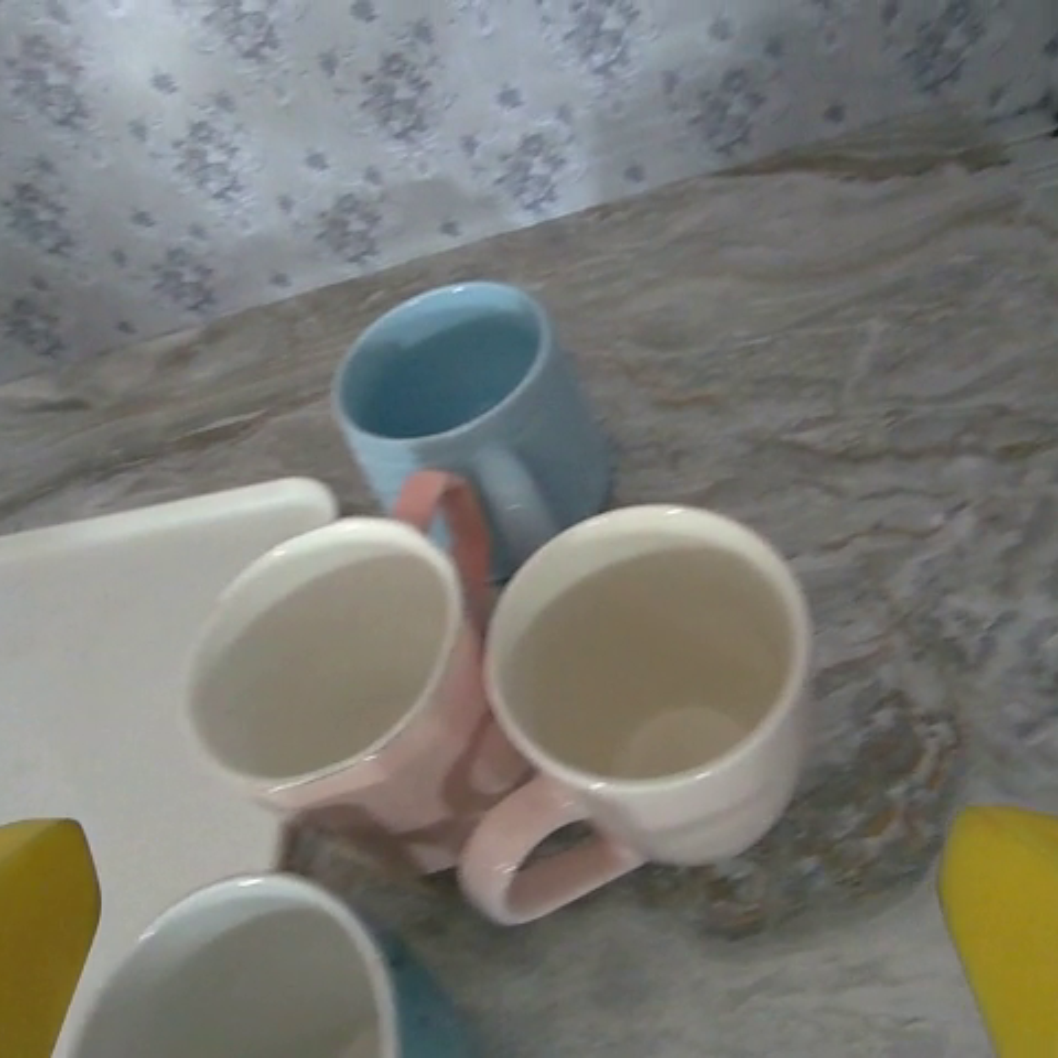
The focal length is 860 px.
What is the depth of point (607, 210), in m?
0.517
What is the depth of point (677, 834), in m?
0.215
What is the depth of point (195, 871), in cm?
32.5
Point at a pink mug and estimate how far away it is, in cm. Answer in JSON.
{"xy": [342, 673], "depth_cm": 27.7}
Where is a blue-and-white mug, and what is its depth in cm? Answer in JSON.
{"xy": [243, 981], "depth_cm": 22.5}
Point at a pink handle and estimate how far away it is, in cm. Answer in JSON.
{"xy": [554, 878], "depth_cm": 22.9}
